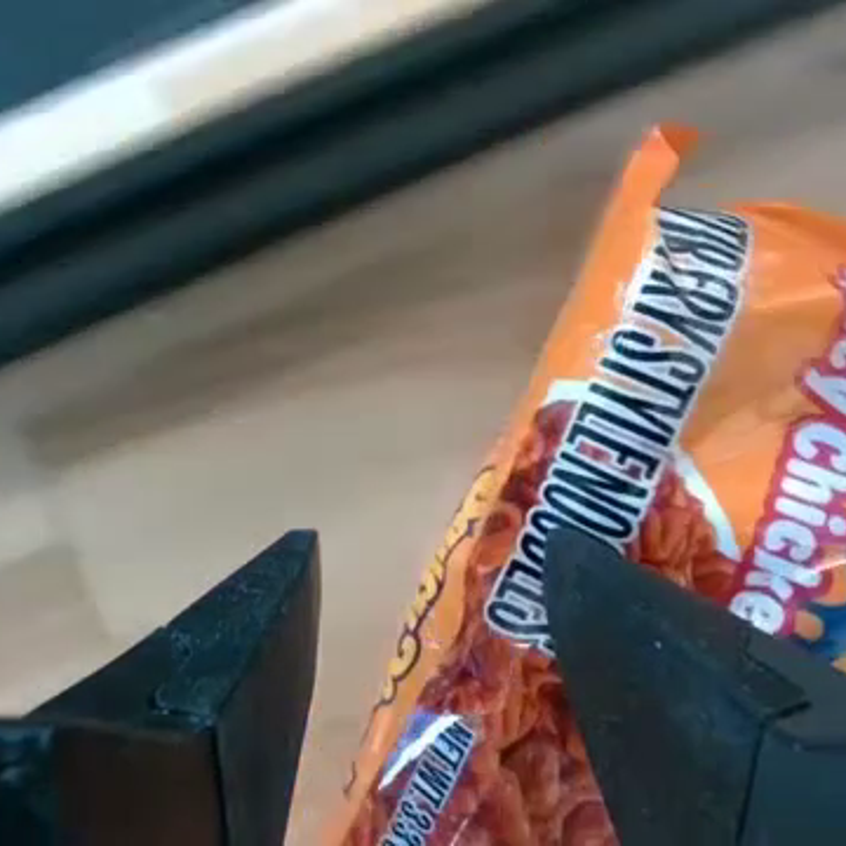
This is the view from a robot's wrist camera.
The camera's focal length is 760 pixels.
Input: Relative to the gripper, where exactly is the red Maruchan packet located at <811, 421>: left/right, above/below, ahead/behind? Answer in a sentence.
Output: To bring the fingertips to the red Maruchan packet located at <811, 421>, the gripper must move 2.1 inches right, 0.8 inches up and 0.2 inches forward.
